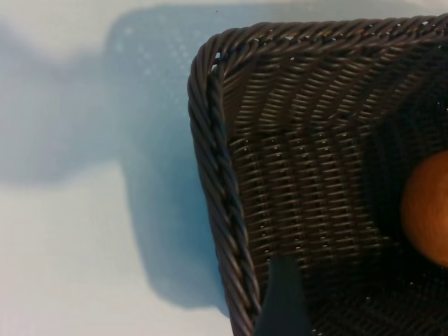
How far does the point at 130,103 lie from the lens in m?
0.194

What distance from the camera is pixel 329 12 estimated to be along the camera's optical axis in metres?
0.229

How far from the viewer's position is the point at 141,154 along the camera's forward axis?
195mm

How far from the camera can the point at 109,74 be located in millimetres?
191

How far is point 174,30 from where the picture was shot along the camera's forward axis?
202 mm

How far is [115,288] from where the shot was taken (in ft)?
0.623

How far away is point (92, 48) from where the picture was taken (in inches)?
7.45

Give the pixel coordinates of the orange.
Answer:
(428, 210)

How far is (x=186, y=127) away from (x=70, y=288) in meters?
0.101

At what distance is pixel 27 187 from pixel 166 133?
7.3cm

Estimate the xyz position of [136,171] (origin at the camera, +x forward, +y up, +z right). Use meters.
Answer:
(0.194, -0.007, -0.049)

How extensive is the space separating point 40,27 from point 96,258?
12.0 cm

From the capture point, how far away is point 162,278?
0.196m

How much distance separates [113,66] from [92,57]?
0.011 meters

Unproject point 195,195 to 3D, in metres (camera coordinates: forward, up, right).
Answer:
(0.203, -0.021, -0.019)
